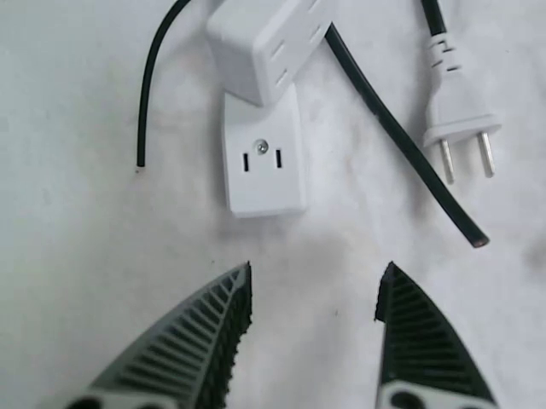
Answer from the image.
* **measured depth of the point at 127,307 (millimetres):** 171
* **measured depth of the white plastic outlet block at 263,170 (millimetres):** 136
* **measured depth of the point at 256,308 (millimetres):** 155
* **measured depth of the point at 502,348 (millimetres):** 132
